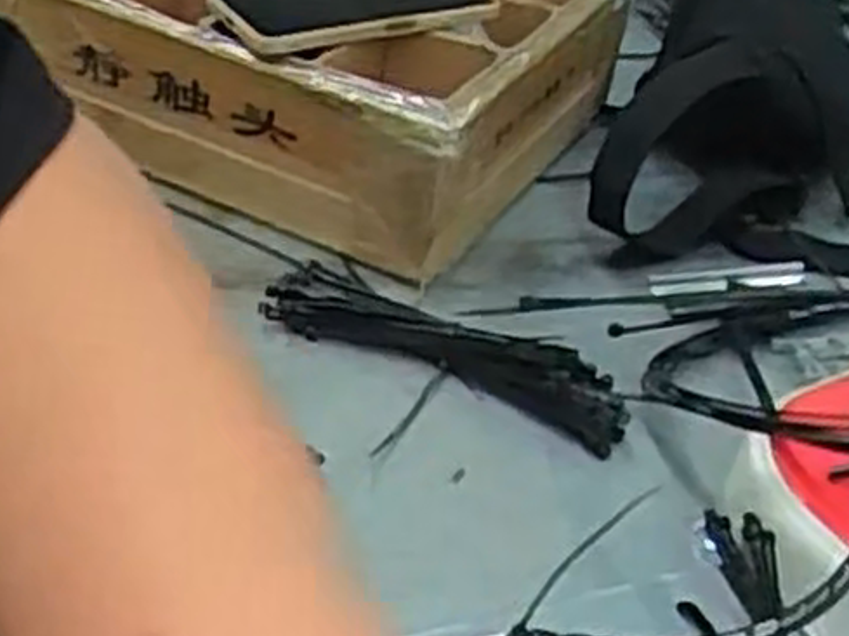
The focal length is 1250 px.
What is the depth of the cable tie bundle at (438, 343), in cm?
62.9
